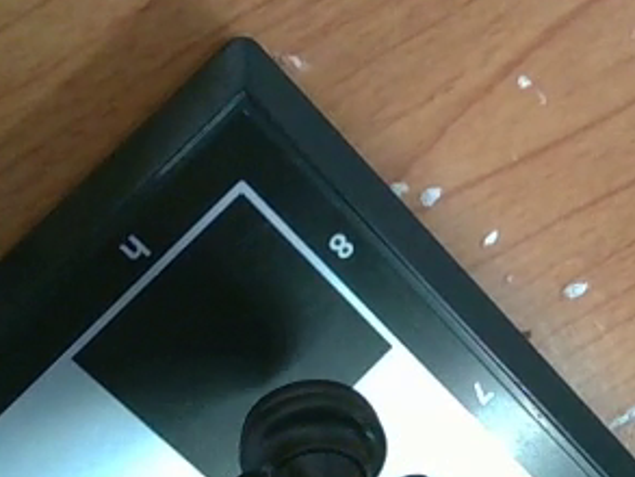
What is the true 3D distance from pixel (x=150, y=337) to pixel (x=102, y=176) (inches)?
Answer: 0.9 in.
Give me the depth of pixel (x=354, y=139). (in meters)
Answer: 0.132 m.
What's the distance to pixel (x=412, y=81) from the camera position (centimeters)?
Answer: 13.3 cm.
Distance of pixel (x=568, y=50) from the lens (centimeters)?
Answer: 13.8 cm.
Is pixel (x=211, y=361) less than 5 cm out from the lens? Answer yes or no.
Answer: No.
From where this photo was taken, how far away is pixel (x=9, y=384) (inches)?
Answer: 4.4 in.
